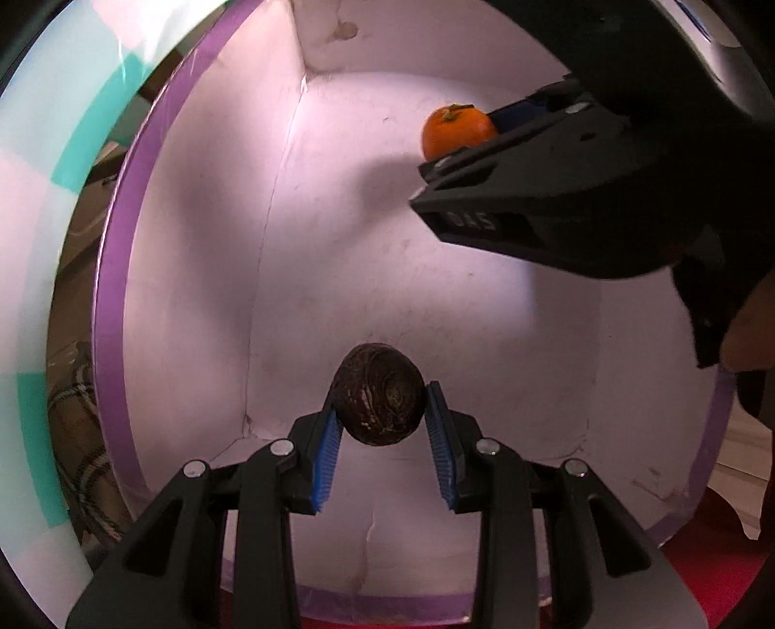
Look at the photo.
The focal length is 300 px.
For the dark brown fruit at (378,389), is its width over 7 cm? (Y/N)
N.
